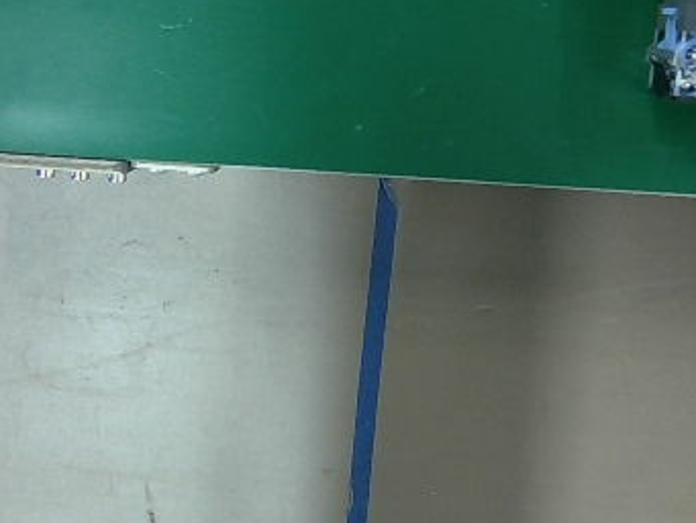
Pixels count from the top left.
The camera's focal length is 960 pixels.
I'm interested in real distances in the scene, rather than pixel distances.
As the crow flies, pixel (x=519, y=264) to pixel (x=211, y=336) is 15.4 centimetres.
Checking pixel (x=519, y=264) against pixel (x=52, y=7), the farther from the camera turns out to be pixel (x=519, y=264).
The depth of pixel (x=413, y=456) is 48.6 centimetres.
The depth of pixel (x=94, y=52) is 37.0 centimetres.
